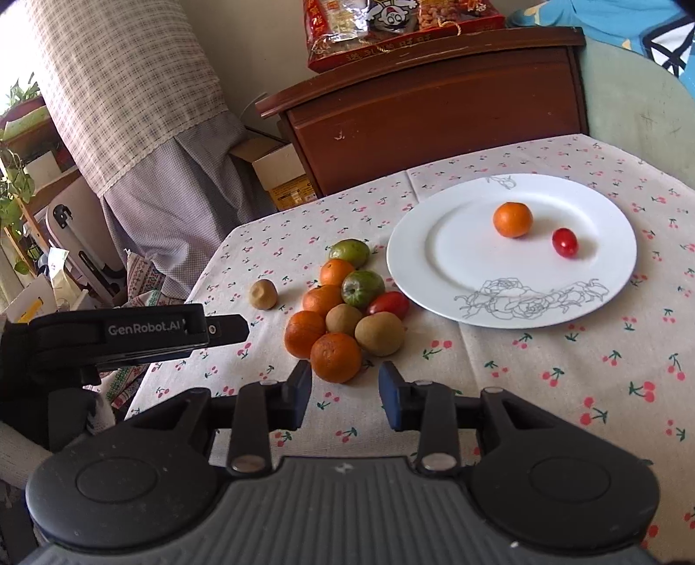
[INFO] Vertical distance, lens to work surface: 15.4 cm
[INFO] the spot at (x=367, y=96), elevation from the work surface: 11.4 cm
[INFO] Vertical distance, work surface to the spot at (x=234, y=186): 3.9 cm
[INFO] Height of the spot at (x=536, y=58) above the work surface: 12.1 cm
